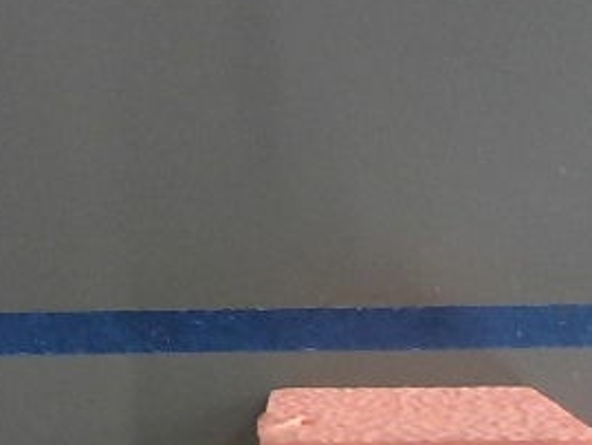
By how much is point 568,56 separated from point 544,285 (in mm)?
53

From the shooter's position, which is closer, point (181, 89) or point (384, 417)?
point (384, 417)

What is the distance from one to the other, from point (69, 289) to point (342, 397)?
0.07m

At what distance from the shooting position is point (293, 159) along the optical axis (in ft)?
0.78

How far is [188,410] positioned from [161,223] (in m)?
0.04

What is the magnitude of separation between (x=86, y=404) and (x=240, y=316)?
0.133 ft

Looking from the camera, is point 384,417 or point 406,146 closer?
point 384,417

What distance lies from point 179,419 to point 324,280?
0.05 metres

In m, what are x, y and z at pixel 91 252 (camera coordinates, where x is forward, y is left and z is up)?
(0.237, 0.047, -0.007)

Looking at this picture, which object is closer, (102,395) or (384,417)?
(384,417)

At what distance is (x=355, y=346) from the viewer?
9.23 inches

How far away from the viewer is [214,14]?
0.24 meters

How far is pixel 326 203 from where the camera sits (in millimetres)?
236

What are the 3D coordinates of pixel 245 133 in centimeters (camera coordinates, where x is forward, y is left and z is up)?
(23.7, 1.2, 2.1)

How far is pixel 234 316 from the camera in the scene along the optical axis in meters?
0.23

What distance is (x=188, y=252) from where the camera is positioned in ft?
0.77

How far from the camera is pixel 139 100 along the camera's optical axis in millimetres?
238

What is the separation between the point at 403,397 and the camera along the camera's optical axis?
22.1 cm

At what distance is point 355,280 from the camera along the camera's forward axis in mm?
235

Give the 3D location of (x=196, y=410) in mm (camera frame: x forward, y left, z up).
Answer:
(234, 23, -43)

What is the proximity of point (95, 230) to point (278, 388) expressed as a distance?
5.6cm
